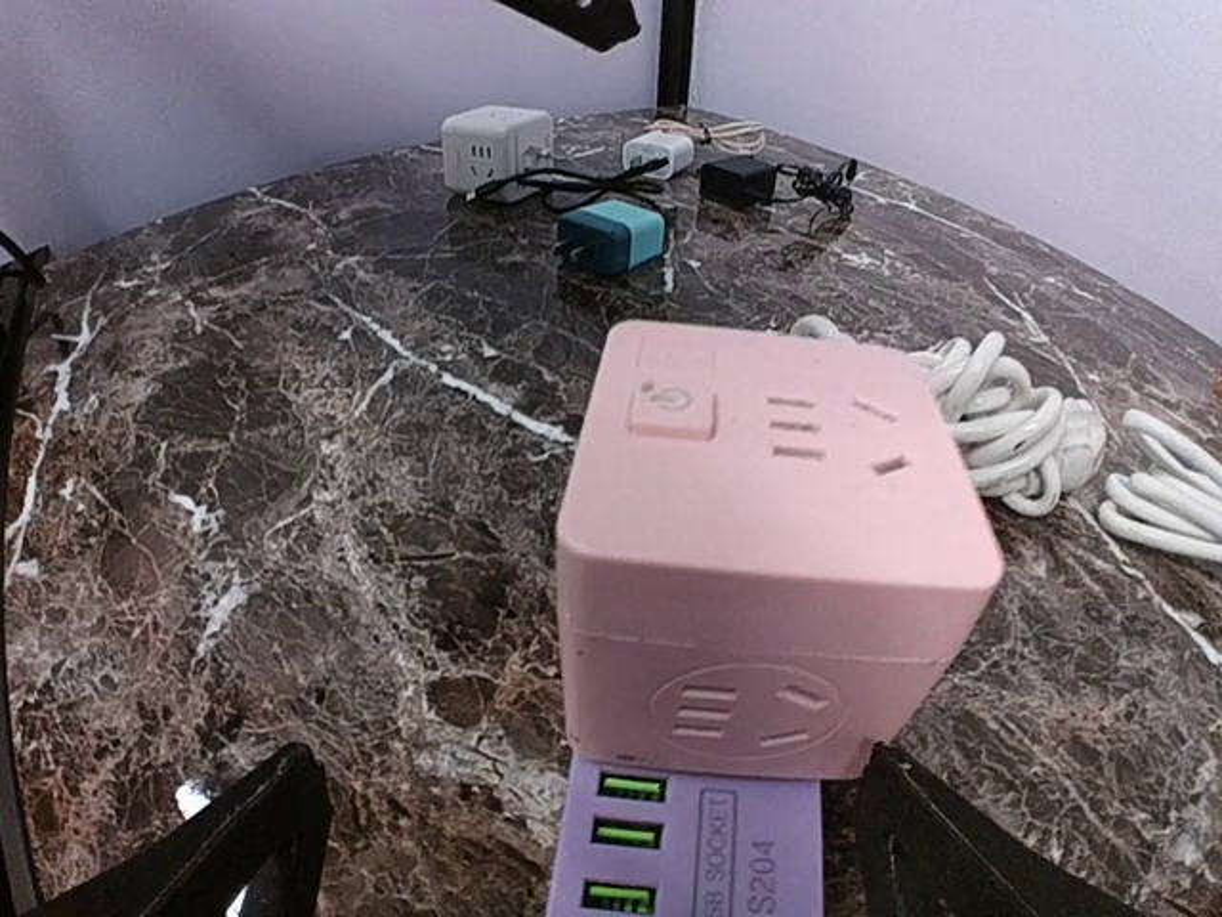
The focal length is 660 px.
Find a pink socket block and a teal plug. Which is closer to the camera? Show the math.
Pink socket block: pixel (778, 558), depth ≈ 7.5 cm
Teal plug: pixel (608, 237), depth ≈ 31.7 cm
Depths: 7.5 < 31.7
Closer to the camera: pink socket block
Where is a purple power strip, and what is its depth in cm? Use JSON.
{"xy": [739, 851], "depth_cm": 10.0}
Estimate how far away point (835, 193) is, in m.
0.418
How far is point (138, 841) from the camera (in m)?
0.114
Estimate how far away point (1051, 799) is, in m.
0.128
